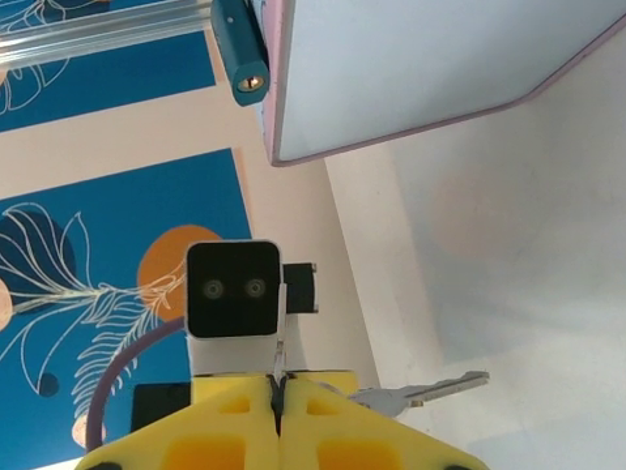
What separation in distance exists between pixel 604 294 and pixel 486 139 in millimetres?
104

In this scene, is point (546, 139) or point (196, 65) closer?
point (546, 139)

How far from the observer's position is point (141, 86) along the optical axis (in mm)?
812

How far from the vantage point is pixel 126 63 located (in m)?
0.812

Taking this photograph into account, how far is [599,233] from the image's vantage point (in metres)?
0.218

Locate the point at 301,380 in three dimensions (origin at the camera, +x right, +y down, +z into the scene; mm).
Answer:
(-2, 25, 89)

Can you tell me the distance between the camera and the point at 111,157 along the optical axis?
2.612 feet

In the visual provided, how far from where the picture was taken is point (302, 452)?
6.8 cm

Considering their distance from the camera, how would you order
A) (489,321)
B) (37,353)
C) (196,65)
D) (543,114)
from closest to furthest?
(543,114)
(489,321)
(37,353)
(196,65)

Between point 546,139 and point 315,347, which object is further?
point 315,347

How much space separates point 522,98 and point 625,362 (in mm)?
121

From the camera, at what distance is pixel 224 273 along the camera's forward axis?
215 mm

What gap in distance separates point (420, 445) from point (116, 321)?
0.778 meters

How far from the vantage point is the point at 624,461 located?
0.239m

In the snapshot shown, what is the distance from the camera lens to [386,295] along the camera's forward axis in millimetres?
592

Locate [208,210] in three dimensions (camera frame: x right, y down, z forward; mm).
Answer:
(-166, -39, 806)

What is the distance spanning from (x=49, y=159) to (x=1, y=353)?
1.009 feet

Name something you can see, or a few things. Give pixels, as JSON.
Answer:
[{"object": "key", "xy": [434, 392]}]
